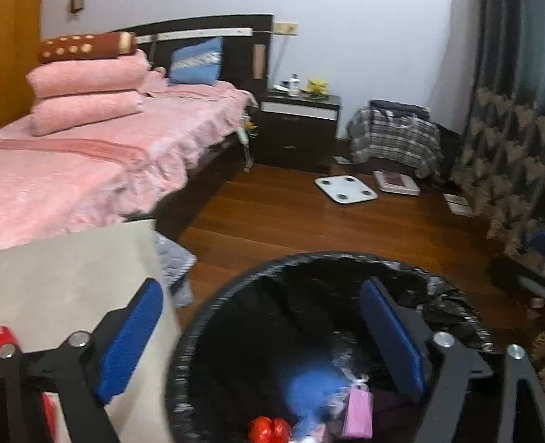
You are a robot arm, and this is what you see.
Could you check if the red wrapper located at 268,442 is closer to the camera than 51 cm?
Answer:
yes
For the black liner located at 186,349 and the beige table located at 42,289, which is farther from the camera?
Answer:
the beige table
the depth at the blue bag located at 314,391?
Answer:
32.1 cm
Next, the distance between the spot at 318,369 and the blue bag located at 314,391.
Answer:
3.9 cm
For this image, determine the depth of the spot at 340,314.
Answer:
38.1 cm
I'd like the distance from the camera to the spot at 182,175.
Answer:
106.7 cm
